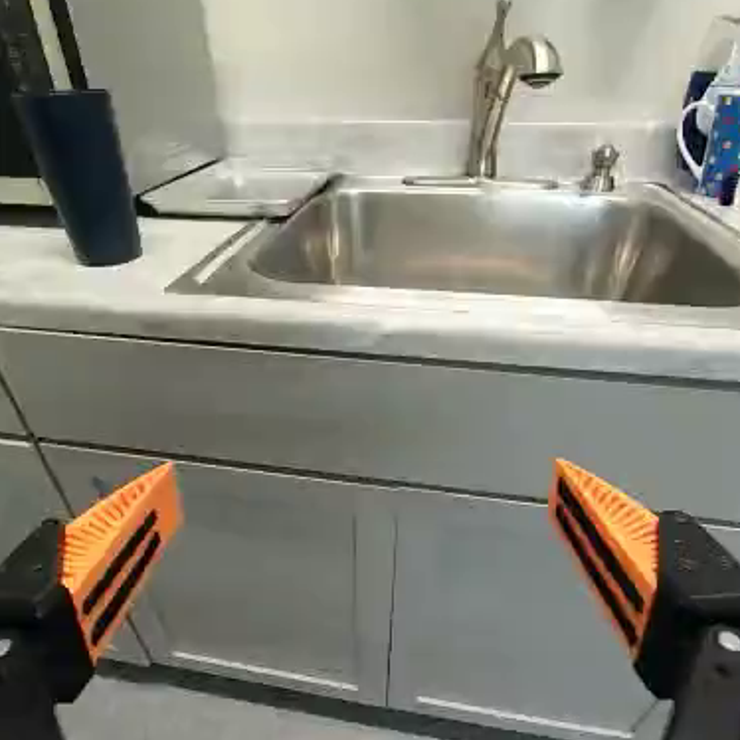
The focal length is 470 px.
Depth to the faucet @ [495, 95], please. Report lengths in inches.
27.2 inches.
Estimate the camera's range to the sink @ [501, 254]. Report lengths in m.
0.812 meters.
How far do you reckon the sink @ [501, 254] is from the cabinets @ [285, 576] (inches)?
24.3 inches.
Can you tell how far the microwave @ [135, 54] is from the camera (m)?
0.622 meters.
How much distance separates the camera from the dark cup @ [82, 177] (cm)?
46.5 centimeters.
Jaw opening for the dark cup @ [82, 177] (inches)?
3.2 inches.
